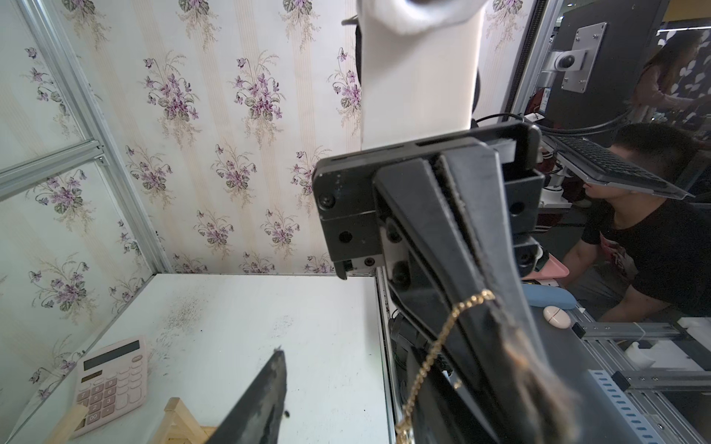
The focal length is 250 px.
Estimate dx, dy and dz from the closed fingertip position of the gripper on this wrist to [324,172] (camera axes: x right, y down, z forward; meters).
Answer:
(-0.011, -0.068, 0.009)

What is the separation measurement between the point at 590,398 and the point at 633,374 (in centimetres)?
12.5

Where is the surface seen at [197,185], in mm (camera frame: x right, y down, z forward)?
(-444, -91, 722)

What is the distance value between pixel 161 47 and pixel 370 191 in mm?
718

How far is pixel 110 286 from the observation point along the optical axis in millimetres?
686

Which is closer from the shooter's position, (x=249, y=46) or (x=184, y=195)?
(x=249, y=46)

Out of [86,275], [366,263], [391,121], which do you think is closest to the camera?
[391,121]

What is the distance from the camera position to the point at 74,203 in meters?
0.594

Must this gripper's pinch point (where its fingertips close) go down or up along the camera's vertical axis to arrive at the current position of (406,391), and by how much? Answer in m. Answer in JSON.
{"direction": "down", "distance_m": 0.293}

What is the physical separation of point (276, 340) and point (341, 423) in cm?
23.5

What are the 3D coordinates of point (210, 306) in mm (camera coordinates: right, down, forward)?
(-397, 230, 702)

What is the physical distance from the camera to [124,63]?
57.3 centimetres

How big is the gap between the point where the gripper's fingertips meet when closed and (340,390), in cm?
53.0

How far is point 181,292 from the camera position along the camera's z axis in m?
0.739

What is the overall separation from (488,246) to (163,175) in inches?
33.94

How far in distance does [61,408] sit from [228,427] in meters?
0.765

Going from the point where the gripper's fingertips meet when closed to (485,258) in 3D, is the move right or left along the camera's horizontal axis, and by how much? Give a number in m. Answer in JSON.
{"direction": "right", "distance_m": 0.037}

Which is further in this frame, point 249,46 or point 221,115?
point 221,115

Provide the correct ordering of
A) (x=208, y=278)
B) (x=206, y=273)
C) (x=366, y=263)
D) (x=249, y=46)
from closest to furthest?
(x=366, y=263)
(x=249, y=46)
(x=208, y=278)
(x=206, y=273)

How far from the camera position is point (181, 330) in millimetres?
641

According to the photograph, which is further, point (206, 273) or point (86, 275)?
point (206, 273)

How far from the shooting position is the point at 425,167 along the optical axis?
92 millimetres

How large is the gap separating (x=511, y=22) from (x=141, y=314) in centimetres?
112.6

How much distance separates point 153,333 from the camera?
0.632m

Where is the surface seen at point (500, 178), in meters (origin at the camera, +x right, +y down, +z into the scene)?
(0.051, -0.013, 0.084)

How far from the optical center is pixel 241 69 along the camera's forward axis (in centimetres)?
58.3

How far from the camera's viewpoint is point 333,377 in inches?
21.86
